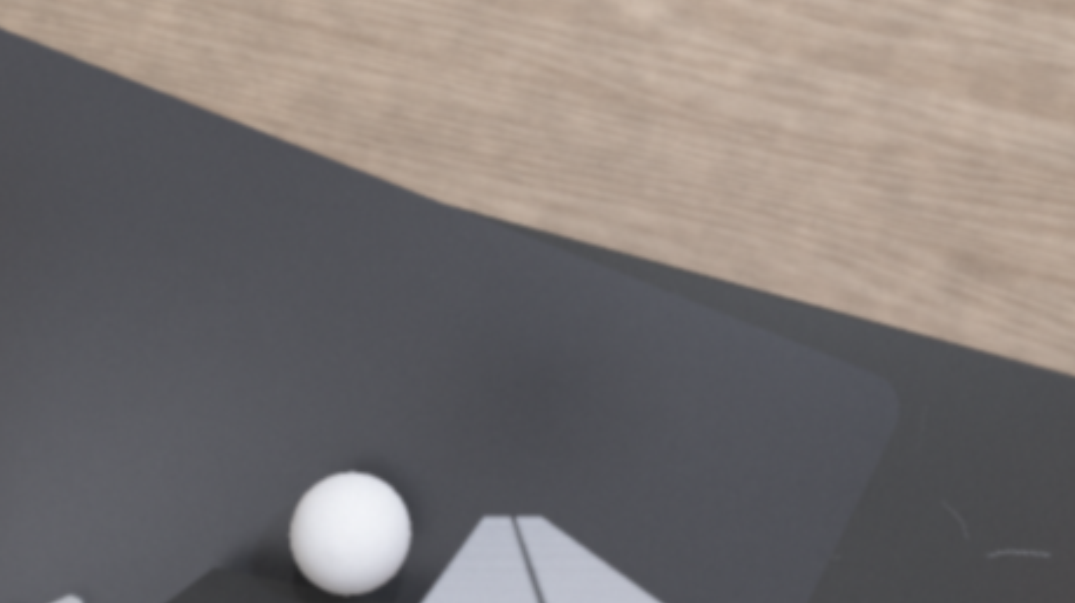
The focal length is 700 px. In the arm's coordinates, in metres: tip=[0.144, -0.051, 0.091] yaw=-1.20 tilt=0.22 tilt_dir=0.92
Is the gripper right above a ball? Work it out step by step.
Ball: at (350, 533)
Spot straight below the gripper: (520, 430)
Error right in the image ≈ -0.052 m
Error up in the image ≈ -0.028 m
Image right, in the arm's axes = (cos(yaw), sin(yaw)) = (cos(-1.20), sin(-1.20)) = (0.362, -0.932)
Image up, in the arm's axes = (-sin(yaw), cos(yaw)) = (0.932, 0.362)
Move = error right × image right + error up × image up = -0.052 × (0.362, -0.932) + (-0.028) × (0.932, 0.362) = (-0.045, 0.038) m
New position = tip + move = (0.144, -0.051) + (-0.045, 0.038) = (0.099, -0.013) m
Distance to move = √((-0.045)² + 0.038²) = 0.059 m
Lined up (within 0.02 m)? 0.059 ≥ 0.02, so no
